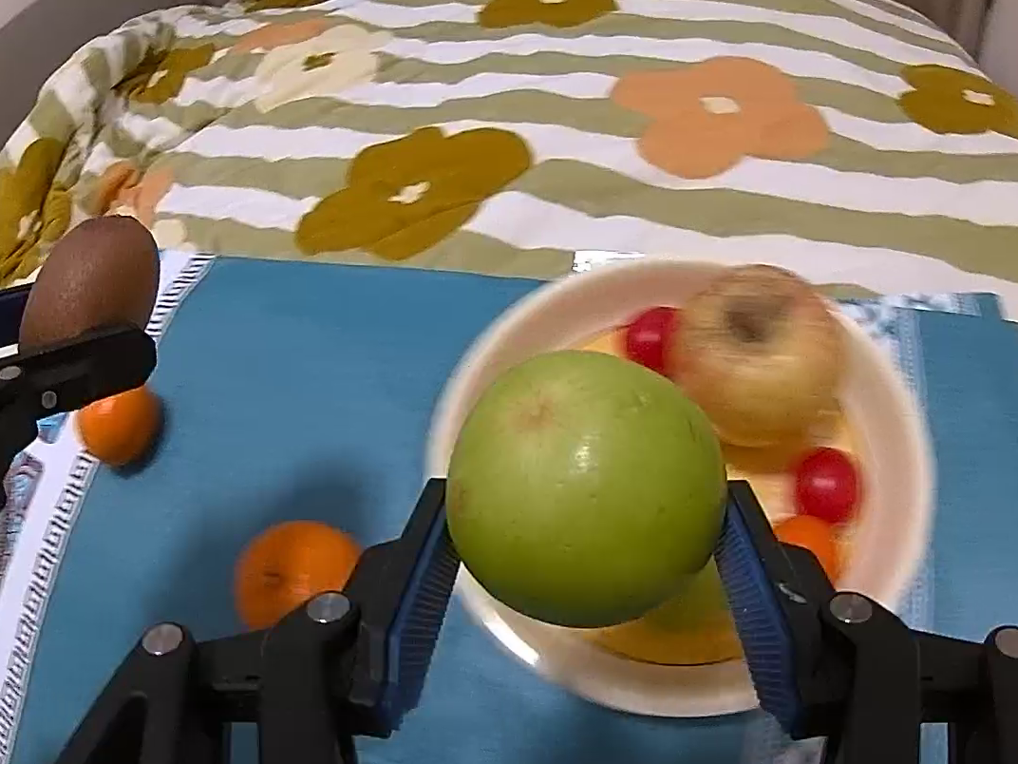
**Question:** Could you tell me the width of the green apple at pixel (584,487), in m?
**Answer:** 0.048 m.

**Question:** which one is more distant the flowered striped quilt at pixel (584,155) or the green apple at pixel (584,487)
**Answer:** The flowered striped quilt.

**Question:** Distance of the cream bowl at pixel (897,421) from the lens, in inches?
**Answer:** 8.6 in.

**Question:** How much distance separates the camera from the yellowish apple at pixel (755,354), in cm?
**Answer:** 20.4 cm.

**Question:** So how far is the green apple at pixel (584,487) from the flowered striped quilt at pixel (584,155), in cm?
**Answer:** 62.4 cm.

